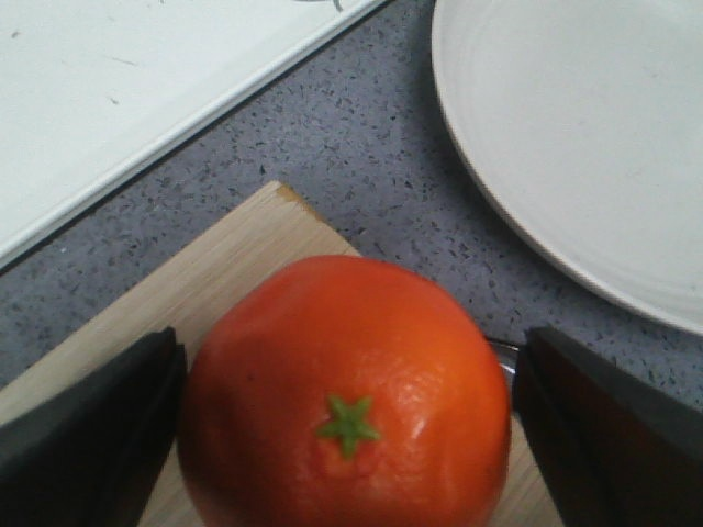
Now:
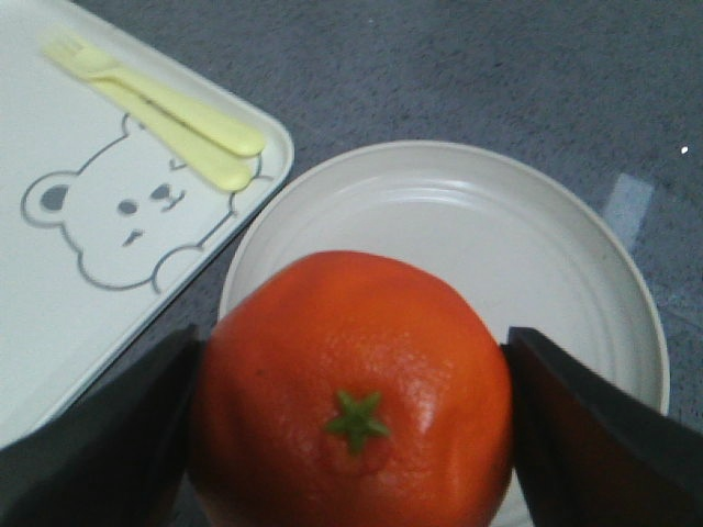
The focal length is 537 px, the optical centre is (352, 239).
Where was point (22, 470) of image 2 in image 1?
on the gripper
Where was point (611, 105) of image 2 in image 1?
out of view
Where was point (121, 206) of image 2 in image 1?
out of view
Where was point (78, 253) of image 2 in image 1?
out of view
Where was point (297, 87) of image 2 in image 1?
out of view
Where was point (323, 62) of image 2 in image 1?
out of view
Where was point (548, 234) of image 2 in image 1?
out of view
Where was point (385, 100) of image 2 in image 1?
out of view
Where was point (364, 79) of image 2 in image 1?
out of view
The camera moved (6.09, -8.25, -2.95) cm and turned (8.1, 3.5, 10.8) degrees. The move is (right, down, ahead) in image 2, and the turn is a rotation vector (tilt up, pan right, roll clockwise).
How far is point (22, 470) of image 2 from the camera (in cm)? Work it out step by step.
Match in image 1: it moves with the camera, so can't triangulate
Estimated depth ≈ 6.6 cm
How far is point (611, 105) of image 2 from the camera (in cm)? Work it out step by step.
Match in image 1: out of view, so can't triangulate
Estimated depth ≈ 35.5 cm
